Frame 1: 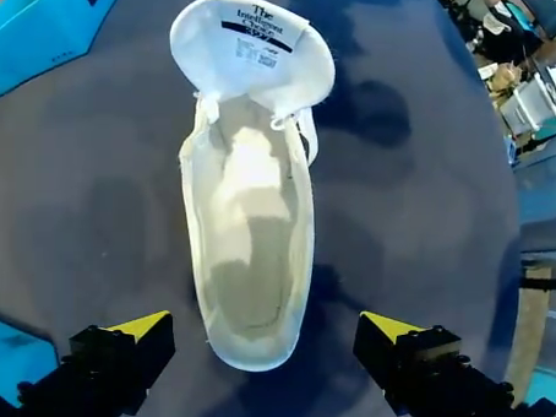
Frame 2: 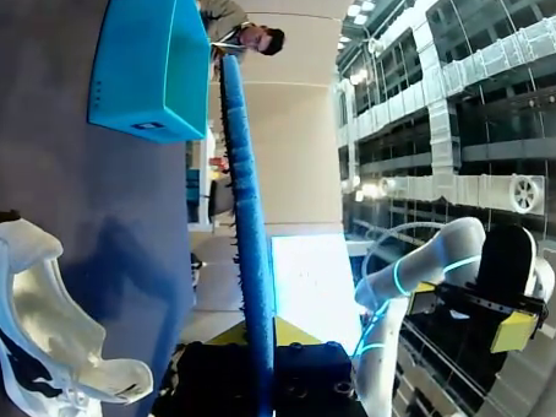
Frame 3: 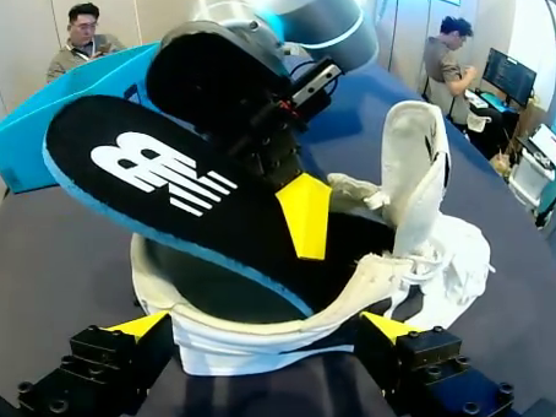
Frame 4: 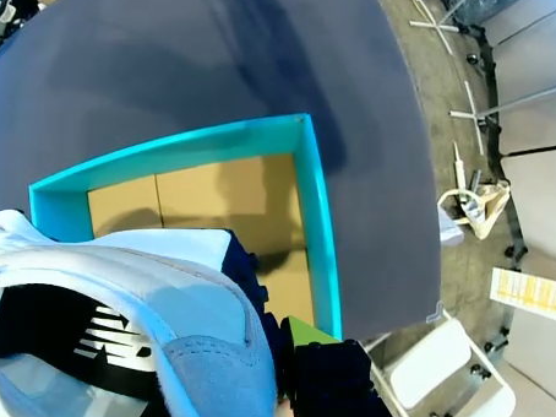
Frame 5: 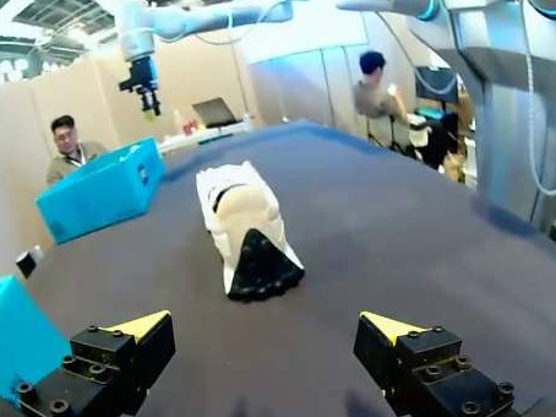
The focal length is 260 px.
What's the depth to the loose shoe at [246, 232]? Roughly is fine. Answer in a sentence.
The loose shoe at [246, 232] has a depth from the camera of 244 millimeters.
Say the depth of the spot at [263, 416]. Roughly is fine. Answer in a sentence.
Looking through the camera, the spot at [263, 416] is about 154 millimeters away.
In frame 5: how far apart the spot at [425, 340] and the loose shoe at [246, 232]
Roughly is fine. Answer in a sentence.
The direct distance between the spot at [425, 340] and the loose shoe at [246, 232] works out to 194 millimeters.
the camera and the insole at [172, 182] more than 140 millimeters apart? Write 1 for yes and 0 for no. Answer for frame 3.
0
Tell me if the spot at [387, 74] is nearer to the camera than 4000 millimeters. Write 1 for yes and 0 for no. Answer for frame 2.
0
